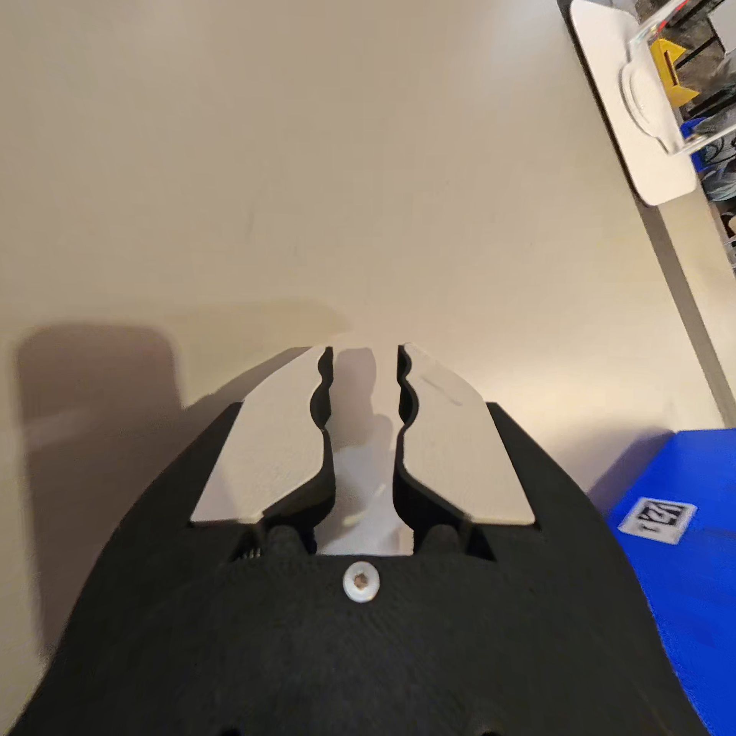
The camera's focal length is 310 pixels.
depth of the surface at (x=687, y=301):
34.0 centimeters.
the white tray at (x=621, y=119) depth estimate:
32.5 centimeters.
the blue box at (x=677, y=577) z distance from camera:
16.5 centimeters.
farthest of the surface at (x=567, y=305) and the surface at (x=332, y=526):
The surface at (x=567, y=305).
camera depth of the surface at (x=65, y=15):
13.1 centimeters.
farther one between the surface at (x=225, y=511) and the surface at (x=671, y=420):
The surface at (x=671, y=420).
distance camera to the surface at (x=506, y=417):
8.9 centimeters.
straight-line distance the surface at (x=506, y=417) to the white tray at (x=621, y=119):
42.8 centimeters.
